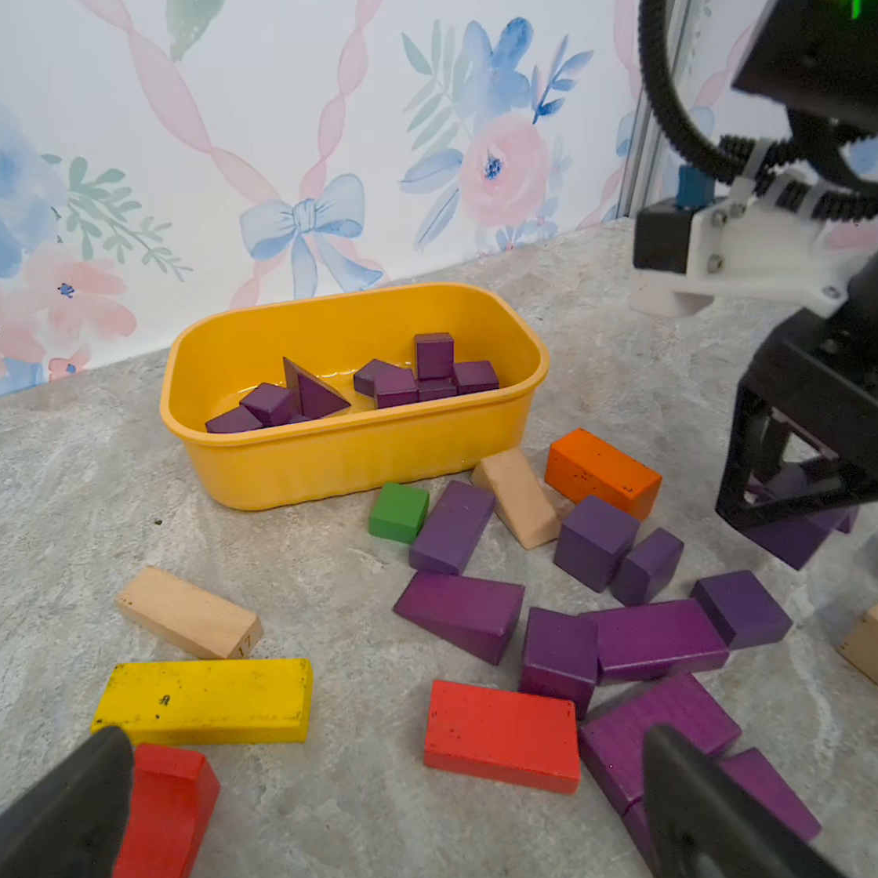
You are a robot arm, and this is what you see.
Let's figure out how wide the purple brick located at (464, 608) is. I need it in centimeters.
3.1 cm.
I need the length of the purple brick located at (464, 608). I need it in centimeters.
5.8 cm.
